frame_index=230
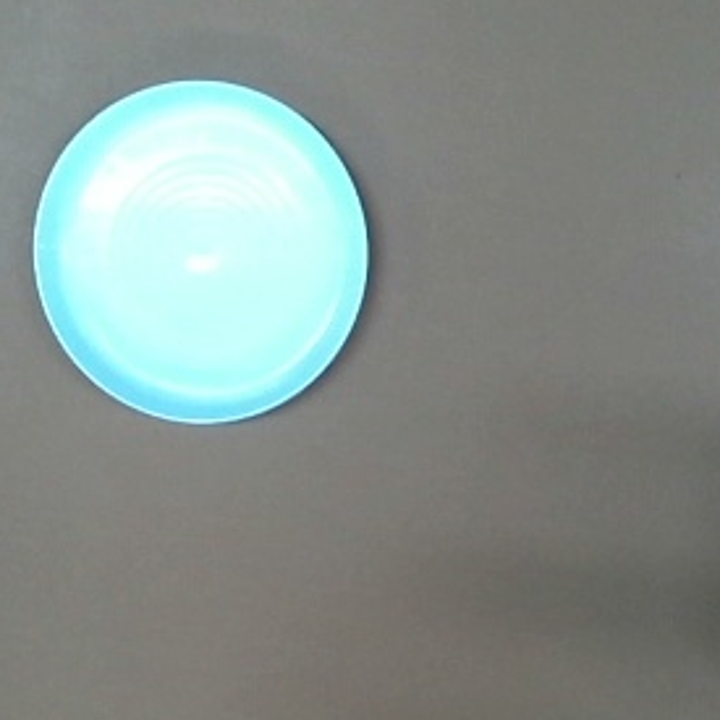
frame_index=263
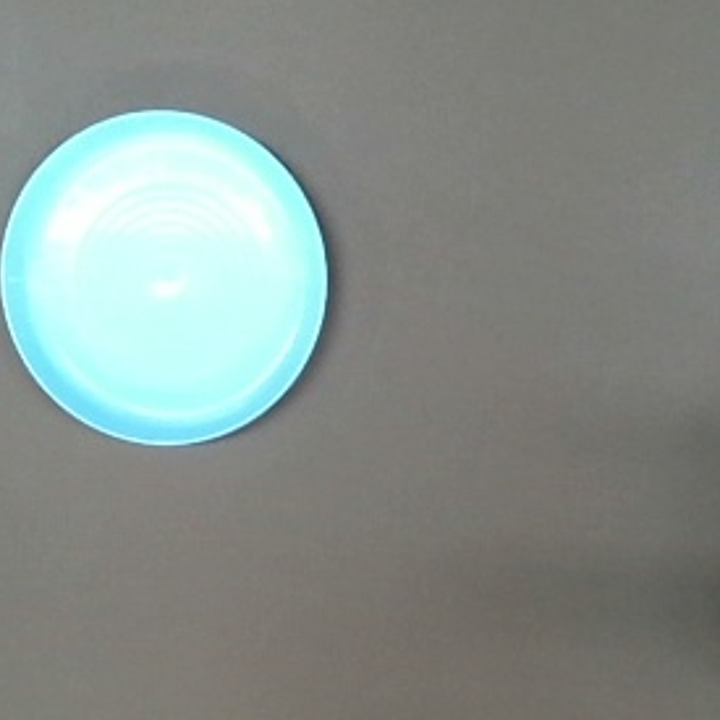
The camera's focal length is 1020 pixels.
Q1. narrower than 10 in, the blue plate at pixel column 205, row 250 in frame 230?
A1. Yes

